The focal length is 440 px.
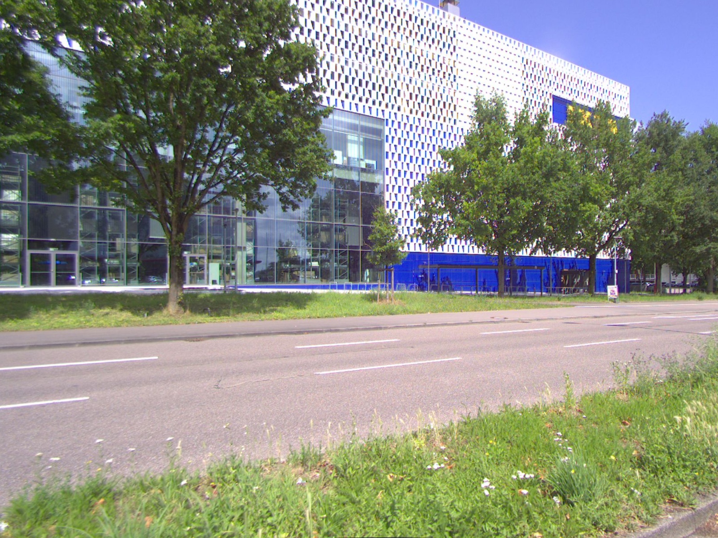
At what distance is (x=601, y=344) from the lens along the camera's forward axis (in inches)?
372

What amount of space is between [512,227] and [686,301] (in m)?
12.7

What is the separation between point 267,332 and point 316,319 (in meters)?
2.80

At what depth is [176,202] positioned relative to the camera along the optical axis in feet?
57.6

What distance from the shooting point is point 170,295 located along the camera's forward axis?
59.4ft

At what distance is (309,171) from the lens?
18.3m

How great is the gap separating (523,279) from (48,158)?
46.6 m

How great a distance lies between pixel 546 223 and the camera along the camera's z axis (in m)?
30.4

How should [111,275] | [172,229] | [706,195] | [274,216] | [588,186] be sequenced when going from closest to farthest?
[172,229] < [588,186] < [111,275] < [274,216] < [706,195]

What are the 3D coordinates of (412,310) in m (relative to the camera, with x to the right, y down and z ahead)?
(2.45, 1.84, 19.94)

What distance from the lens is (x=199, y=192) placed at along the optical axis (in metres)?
18.3

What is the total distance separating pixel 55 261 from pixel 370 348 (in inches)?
1124

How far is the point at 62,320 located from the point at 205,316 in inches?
168

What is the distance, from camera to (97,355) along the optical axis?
9313mm

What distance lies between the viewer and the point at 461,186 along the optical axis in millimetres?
34083

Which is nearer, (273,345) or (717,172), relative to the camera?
(273,345)

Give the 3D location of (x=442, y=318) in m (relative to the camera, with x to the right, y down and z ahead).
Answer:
(3.30, 1.87, 17.09)

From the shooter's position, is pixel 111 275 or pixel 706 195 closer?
pixel 111 275

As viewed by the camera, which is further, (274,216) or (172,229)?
(274,216)

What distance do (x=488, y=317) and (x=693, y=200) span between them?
3400cm

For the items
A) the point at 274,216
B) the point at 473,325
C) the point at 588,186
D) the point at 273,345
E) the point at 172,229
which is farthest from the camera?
the point at 274,216

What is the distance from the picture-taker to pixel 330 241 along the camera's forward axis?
1888 inches

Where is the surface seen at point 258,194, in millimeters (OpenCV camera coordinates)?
(-5221, -3741, 23463)
